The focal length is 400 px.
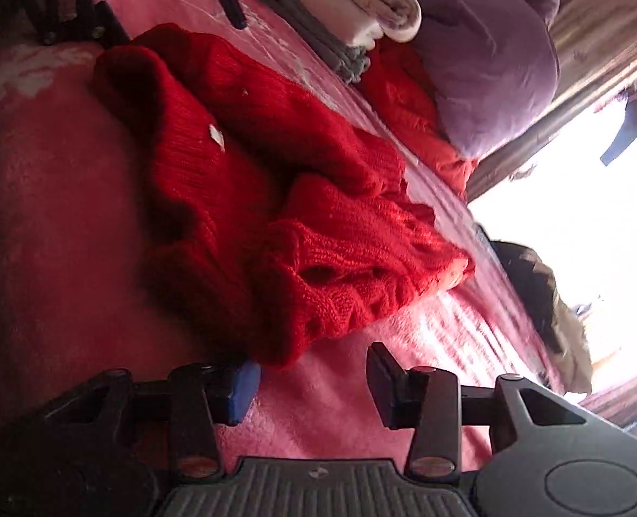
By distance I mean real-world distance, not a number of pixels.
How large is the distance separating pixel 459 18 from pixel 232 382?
825 mm

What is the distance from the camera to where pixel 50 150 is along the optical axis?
0.393ft

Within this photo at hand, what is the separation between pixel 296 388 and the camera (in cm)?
16.8

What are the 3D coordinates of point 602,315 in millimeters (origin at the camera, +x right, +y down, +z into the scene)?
(2495, 506, 2856)

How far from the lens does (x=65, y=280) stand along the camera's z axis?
104 mm

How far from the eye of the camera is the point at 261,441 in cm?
13.3

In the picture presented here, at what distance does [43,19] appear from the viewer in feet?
0.47

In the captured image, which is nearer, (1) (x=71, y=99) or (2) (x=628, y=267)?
(1) (x=71, y=99)

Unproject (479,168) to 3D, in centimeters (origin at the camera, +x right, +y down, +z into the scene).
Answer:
(94.6, -53.0, 218.3)

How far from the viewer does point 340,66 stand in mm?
605

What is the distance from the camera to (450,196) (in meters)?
0.94

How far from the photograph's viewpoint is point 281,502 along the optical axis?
4.9 cm

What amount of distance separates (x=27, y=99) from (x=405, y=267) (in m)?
0.23

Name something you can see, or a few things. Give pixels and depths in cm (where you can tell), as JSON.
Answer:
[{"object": "bulky purple quilt", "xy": [488, 48], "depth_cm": 66.5}, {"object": "small white tag", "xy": [214, 134]}]

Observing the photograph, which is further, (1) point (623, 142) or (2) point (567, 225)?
(2) point (567, 225)

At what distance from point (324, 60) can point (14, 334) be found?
62.1 cm

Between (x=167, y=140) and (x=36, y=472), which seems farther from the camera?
(x=167, y=140)

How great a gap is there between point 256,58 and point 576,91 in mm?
2290
